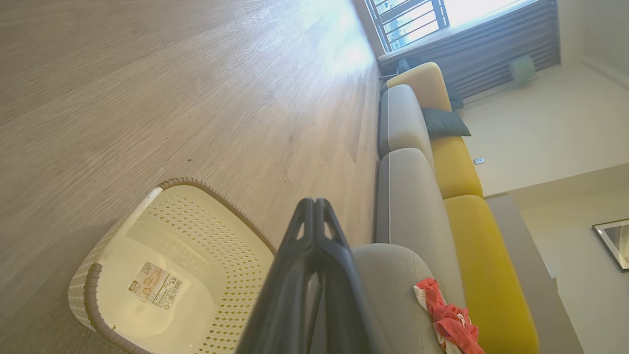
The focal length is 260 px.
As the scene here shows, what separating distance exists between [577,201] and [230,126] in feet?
10.607

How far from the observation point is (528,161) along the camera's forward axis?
247.2 centimetres

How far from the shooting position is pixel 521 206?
7.938 ft

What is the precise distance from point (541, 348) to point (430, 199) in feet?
4.133

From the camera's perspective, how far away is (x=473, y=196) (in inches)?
81.71

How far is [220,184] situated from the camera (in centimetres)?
64.9

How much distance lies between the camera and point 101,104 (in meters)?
0.469

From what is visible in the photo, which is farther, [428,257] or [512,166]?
[512,166]

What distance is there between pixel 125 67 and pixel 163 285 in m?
0.440

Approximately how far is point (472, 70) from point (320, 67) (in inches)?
124.86

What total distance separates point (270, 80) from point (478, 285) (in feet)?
5.695

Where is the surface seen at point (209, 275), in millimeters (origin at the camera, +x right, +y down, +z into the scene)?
(-216, 203, 537)

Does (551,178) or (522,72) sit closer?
(551,178)

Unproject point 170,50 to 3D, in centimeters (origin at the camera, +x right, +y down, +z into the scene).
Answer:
(-35.5, -31.2, 63.0)

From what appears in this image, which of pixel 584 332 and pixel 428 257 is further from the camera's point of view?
pixel 584 332

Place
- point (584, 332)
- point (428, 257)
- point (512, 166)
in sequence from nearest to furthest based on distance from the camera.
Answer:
point (428, 257) < point (584, 332) < point (512, 166)

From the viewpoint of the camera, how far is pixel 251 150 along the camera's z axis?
2.576ft

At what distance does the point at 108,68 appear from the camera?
49.5 cm

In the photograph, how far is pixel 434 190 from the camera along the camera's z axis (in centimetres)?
168.1

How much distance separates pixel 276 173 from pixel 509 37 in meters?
4.134

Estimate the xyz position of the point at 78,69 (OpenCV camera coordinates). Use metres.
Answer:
(-0.420, -0.190, 0.448)

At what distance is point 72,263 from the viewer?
0.372 metres

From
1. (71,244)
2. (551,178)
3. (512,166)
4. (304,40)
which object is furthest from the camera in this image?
(512,166)
